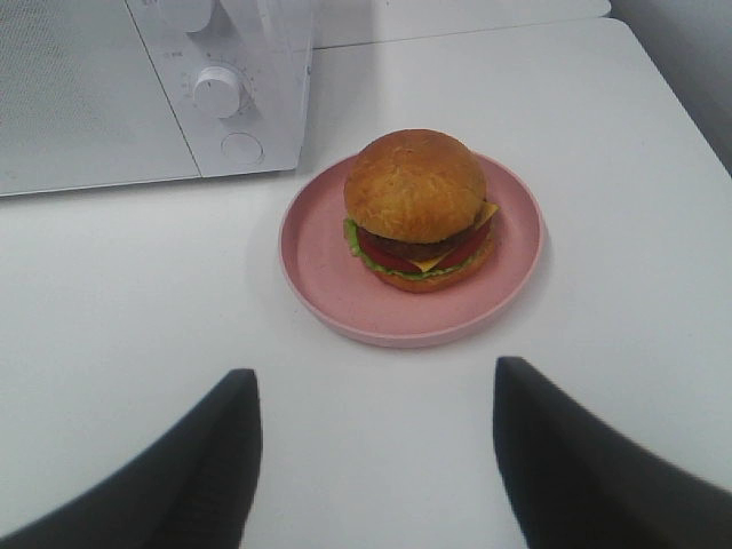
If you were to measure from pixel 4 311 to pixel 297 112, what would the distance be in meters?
0.304

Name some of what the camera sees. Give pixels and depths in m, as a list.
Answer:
- burger (420, 208): 0.376 m
- white microwave (127, 80): 0.460 m
- pink plate (321, 257): 0.471 m

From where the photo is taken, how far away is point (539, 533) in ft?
0.322

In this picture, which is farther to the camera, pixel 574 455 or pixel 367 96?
pixel 367 96

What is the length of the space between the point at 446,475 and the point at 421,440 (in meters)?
0.026

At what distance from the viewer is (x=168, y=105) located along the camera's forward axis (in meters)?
0.478

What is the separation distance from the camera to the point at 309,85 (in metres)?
0.661

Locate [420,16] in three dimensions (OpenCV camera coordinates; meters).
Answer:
(0.070, -0.306, 0.741)

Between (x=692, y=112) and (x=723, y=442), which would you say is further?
(x=692, y=112)

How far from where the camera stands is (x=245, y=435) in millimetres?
112

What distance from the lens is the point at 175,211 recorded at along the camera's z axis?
0.539m

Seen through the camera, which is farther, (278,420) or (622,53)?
(622,53)

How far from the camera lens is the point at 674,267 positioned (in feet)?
1.435

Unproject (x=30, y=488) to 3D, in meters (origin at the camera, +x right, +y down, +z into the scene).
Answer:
(-0.218, 0.152, 0.374)

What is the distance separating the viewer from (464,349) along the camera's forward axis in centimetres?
40.8

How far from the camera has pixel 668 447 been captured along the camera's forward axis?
34.9cm

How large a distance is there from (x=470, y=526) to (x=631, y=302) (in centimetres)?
20.1

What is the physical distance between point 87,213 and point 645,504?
1.868 ft
